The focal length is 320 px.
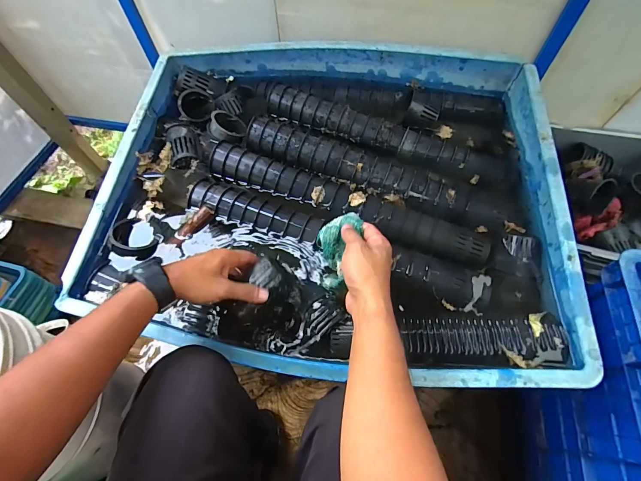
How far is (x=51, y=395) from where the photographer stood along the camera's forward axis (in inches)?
11.11

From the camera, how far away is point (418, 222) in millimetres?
571

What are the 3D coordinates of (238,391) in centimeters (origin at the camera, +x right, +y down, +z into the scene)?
(-10.2, 18.7, 39.8)

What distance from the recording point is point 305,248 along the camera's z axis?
0.542m

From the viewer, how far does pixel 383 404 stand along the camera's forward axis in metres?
0.301

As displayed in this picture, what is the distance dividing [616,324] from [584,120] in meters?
0.533

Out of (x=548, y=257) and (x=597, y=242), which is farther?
(x=597, y=242)

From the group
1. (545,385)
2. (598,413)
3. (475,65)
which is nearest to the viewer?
(545,385)

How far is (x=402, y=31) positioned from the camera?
2.260ft

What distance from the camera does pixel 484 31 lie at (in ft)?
2.165

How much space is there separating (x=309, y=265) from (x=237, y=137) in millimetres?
321

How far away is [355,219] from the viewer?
0.460 metres

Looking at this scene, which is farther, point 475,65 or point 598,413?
point 475,65

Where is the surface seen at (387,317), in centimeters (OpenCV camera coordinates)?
(7.2, 8.3, 34.8)

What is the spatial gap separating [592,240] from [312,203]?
0.615 metres

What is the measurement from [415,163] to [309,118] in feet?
0.774

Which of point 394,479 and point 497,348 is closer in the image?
point 394,479

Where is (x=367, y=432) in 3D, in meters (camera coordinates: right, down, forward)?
(0.043, 0.176, 0.295)

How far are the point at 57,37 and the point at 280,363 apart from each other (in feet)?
3.676

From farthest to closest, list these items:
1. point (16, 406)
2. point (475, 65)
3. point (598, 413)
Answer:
1. point (475, 65)
2. point (598, 413)
3. point (16, 406)

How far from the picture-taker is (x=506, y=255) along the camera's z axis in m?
0.527

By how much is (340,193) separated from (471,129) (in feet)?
1.058

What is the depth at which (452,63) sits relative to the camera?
0.666 meters
